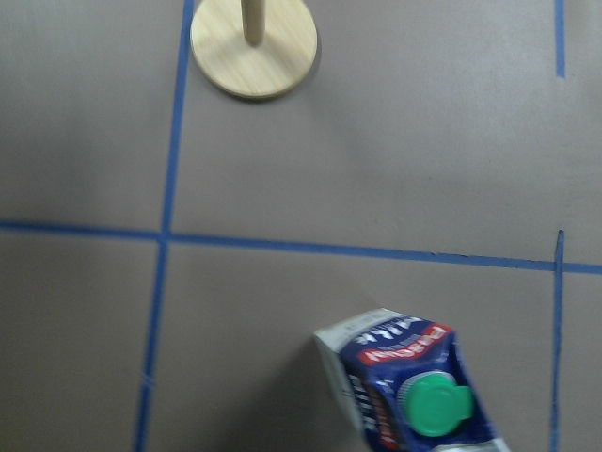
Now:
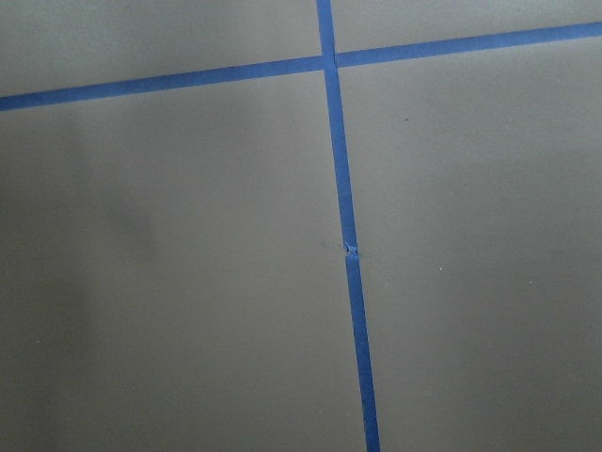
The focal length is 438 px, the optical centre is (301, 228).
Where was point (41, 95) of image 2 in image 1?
out of view
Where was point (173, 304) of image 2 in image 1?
out of view
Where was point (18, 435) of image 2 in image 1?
out of view
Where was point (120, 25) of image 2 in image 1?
out of view
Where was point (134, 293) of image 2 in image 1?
out of view
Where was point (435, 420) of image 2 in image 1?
out of view
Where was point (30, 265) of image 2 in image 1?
out of view
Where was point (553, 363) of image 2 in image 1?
out of view
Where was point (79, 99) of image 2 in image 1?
out of view
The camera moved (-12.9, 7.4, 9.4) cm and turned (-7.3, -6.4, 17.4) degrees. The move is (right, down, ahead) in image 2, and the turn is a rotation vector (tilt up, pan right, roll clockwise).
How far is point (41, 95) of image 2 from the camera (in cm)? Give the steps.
In image 1: out of view, so can't triangulate
Depth ≈ 31.1 cm
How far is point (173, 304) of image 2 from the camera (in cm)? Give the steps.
In image 1: out of view, so can't triangulate
Depth ≈ 31.8 cm
